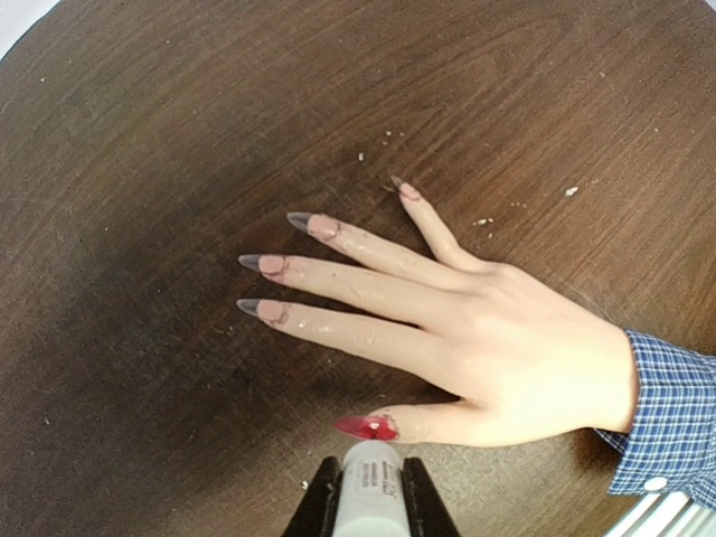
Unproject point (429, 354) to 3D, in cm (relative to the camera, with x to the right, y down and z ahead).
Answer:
(2.5, 3.1, 15.3)

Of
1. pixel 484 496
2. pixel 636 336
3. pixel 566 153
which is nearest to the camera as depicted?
pixel 636 336

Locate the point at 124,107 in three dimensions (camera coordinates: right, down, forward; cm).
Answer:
(-17.8, -12.5, 21.7)

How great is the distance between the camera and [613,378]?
14.4cm

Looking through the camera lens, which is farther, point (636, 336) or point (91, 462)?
point (91, 462)

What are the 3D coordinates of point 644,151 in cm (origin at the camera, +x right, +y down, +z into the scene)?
(18.8, -8.7, 19.9)

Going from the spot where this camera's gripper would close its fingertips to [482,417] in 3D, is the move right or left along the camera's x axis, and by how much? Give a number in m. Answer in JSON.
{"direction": "right", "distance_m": 0.048}

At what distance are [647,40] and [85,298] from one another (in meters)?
0.470

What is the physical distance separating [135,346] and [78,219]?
0.103m

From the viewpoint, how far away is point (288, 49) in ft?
0.710

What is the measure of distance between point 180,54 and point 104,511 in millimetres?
329

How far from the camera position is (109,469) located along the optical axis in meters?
0.184

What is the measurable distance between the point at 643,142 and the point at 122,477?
1.345 feet

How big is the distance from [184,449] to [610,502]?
10.13 inches

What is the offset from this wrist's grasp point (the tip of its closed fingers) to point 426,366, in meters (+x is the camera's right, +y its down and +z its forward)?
(0.023, -0.017, 0.060)

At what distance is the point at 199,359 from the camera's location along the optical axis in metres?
0.191

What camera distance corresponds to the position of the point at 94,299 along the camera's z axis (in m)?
0.199

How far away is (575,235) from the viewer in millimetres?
193

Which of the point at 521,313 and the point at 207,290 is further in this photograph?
the point at 207,290

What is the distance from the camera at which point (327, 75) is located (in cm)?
21.2

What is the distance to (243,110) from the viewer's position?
0.211m

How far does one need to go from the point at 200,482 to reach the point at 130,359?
0.084 m

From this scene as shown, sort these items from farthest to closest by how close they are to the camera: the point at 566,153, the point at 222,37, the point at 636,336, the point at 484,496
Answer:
the point at 222,37
the point at 566,153
the point at 484,496
the point at 636,336

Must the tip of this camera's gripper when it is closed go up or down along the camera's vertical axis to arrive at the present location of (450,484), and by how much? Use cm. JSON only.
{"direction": "down", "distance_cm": 5.6}

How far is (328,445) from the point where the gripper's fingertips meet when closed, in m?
0.098

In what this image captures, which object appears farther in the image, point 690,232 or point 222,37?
point 222,37

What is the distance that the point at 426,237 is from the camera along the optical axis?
183 millimetres
